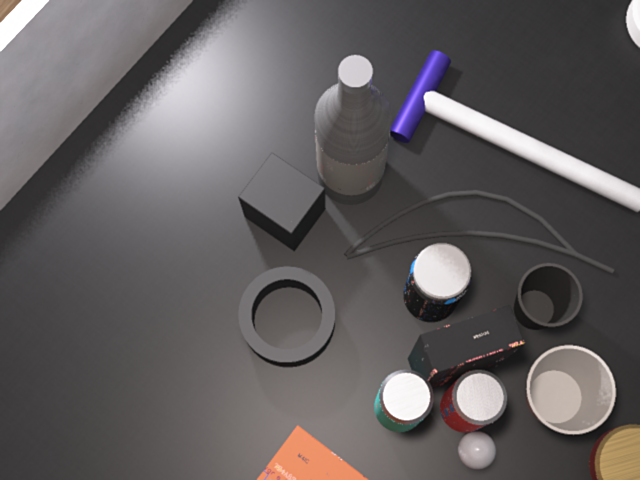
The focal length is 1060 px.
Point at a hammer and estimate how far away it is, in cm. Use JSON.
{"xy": [500, 135], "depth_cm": 120.7}
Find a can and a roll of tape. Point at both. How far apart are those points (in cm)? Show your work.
Can: pixel (473, 401), depth: about 102.8 cm
Roll of tape: pixel (275, 283), depth: about 115.9 cm
Offset in the image plane: about 22.5 cm
Depth offset = 115.9 - 102.8 = 13.1 cm
Straight-line distance = sqrt(offset in the image plane^2 + depth offset^2) = sqrt(22.5^2 + 13.1^2) = 26.0 cm
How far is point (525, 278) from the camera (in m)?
1.11
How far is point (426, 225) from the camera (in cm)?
120.9
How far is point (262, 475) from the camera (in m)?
0.91
